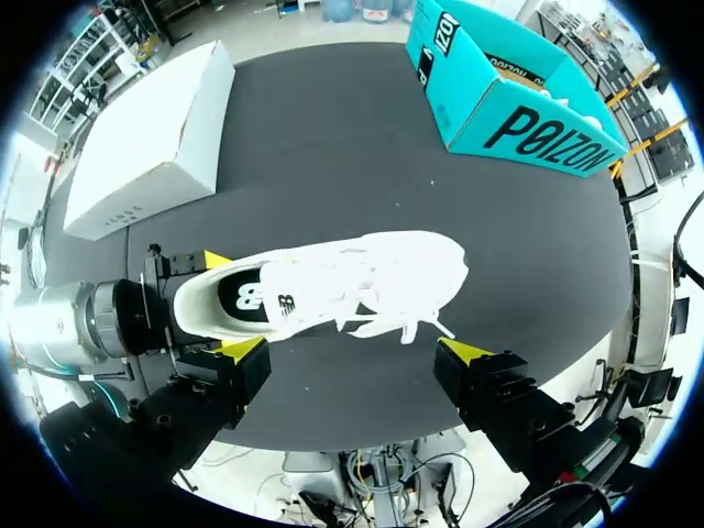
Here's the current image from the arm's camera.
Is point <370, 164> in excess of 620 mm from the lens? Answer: no
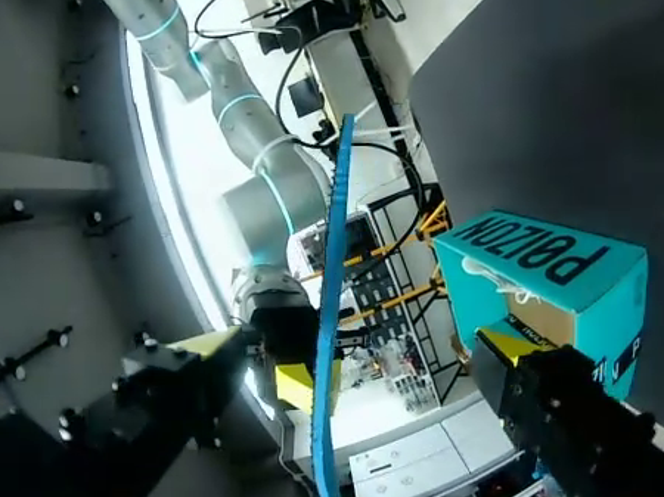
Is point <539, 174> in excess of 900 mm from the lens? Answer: no
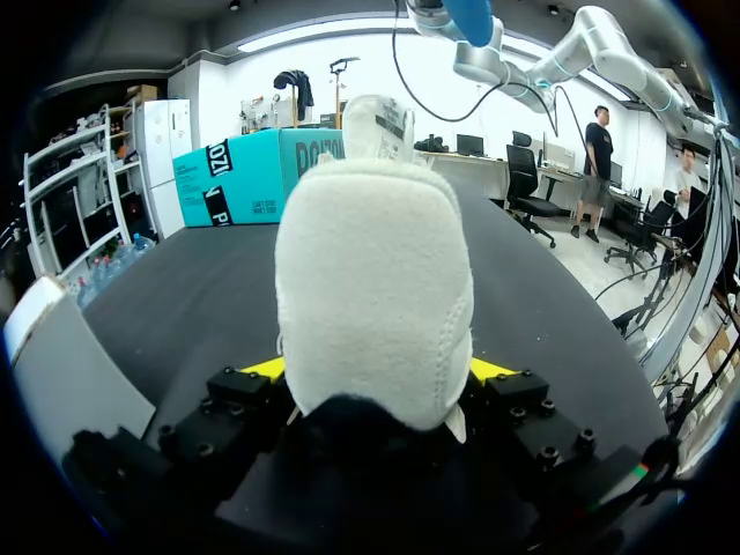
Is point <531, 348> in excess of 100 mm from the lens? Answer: yes
